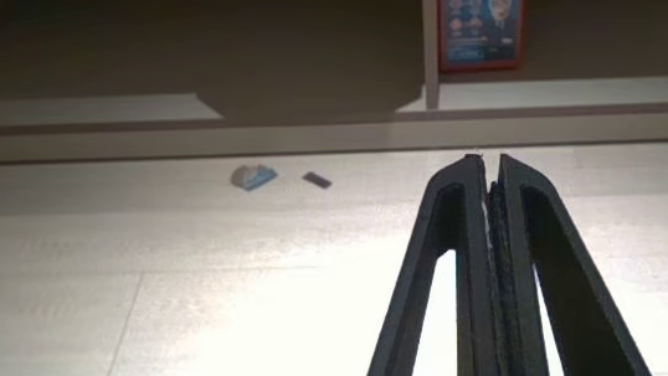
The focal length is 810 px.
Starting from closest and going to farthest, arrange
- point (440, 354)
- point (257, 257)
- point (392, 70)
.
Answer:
point (440, 354) → point (257, 257) → point (392, 70)

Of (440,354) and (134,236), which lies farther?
(134,236)

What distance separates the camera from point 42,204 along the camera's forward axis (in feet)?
4.005

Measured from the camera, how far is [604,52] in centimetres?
128.7

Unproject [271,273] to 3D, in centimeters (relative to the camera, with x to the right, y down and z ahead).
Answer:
(-7.8, 11.1, 106.6)

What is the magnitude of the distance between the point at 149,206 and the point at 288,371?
15.05 inches

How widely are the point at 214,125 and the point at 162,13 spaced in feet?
1.226

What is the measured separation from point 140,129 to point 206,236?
8.73 inches

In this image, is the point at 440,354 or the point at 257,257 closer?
the point at 440,354

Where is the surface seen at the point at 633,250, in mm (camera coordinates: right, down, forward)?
(400, 81, 1036)

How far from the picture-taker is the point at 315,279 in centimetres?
105.1

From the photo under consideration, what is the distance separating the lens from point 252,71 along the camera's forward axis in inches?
52.16

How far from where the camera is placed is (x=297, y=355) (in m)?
0.953

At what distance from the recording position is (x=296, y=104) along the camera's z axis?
124.9cm

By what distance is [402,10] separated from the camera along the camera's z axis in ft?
4.672

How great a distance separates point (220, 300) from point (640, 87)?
0.703 meters

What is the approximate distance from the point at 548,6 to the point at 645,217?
1.624ft

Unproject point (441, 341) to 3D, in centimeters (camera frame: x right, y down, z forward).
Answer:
(12.4, 17.4, 90.6)

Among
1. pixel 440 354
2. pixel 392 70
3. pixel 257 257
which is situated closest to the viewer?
pixel 440 354

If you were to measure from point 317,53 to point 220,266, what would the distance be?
0.435 m

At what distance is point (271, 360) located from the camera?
950 millimetres

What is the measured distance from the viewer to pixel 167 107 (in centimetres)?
127.0
